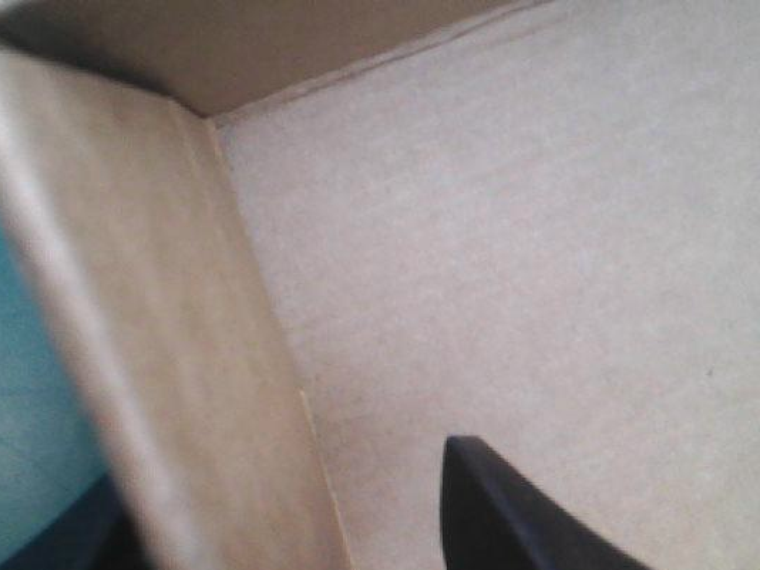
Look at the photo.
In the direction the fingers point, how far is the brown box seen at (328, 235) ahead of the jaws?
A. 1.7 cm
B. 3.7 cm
B
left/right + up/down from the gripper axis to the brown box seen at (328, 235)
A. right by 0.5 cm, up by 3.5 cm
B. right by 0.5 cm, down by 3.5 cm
A
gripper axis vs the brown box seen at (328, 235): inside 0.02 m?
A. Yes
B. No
B
